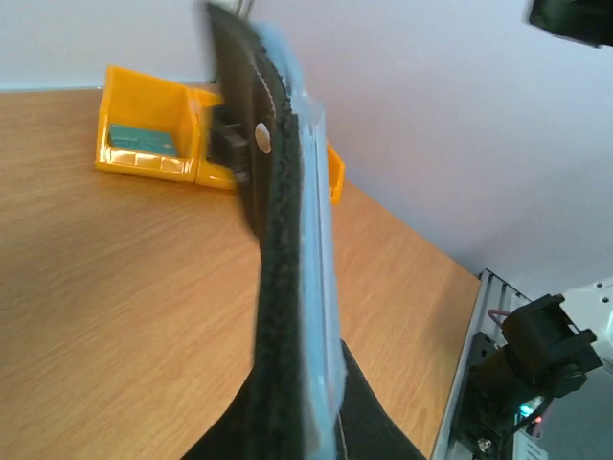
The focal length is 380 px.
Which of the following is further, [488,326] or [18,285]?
[488,326]

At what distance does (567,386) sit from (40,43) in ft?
2.601

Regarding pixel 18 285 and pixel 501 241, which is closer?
pixel 18 285

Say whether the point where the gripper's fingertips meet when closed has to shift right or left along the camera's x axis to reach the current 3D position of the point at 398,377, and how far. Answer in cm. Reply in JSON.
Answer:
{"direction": "right", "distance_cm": 11.2}

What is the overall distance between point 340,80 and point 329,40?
0.077m

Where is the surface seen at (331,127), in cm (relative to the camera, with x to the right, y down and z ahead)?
(5.9, -20.8, 78.5)

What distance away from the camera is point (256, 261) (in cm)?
48.3

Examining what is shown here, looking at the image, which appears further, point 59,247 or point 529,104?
point 529,104

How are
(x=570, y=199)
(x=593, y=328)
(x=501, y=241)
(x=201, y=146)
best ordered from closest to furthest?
1. (x=593, y=328)
2. (x=201, y=146)
3. (x=570, y=199)
4. (x=501, y=241)

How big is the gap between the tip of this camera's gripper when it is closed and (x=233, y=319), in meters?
0.322

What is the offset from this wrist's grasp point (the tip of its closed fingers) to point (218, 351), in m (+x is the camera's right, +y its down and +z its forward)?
(-0.084, 0.088, 0.271)

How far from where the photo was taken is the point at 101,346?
12.68 inches

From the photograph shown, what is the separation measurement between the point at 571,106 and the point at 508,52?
12.9 centimetres

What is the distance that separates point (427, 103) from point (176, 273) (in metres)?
0.529

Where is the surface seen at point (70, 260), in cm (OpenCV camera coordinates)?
(-23.2, 3.3, 37.0)

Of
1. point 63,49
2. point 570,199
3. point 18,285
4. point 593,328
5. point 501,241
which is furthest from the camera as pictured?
point 501,241

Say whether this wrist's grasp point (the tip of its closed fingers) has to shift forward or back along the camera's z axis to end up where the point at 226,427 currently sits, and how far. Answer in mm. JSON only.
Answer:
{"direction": "back", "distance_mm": 38}

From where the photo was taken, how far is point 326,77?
759 mm

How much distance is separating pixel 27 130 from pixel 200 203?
0.774 feet

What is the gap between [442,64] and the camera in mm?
645

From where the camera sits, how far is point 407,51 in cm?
66.7

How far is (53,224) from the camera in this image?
15.41 inches

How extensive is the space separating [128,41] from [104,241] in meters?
0.428

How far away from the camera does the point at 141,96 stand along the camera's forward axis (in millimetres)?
558

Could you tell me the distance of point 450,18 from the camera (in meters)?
0.617

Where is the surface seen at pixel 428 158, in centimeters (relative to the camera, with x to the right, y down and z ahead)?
(23.7, -13.0, 70.8)

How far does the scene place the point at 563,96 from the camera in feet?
1.889
